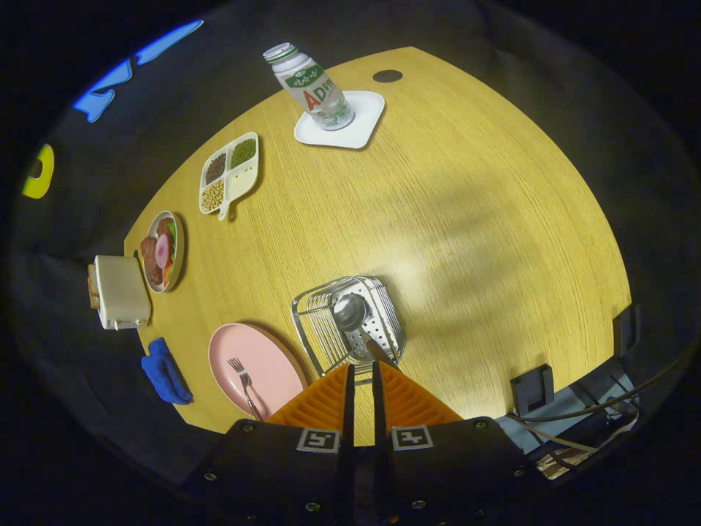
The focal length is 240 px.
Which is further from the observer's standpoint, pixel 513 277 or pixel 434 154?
pixel 434 154

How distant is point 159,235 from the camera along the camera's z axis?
43.2cm

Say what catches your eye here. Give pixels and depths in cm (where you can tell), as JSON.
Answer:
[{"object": "spoon", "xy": [352, 315]}, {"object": "wire cutlery holder", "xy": [314, 329]}, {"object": "plate", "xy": [270, 351], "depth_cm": 31.3}]

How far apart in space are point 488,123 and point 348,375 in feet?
1.296

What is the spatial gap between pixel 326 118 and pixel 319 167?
93 mm

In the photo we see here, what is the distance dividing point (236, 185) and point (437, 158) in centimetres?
33.0

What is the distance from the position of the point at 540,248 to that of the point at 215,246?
502mm

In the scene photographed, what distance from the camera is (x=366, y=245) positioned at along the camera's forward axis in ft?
0.964

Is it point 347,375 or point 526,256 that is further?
point 526,256

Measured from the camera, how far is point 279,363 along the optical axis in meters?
0.308

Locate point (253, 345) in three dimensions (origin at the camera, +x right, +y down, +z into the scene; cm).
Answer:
(-14.9, 14.3, 32.4)

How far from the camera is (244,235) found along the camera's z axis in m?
0.363

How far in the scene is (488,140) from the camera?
25.2 centimetres

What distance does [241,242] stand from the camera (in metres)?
0.364

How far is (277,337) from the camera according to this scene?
1.052 ft

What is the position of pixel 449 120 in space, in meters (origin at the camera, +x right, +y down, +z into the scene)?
(0.142, -0.246, 0.272)

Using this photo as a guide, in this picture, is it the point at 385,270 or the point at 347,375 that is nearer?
the point at 347,375

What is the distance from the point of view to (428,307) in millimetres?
259
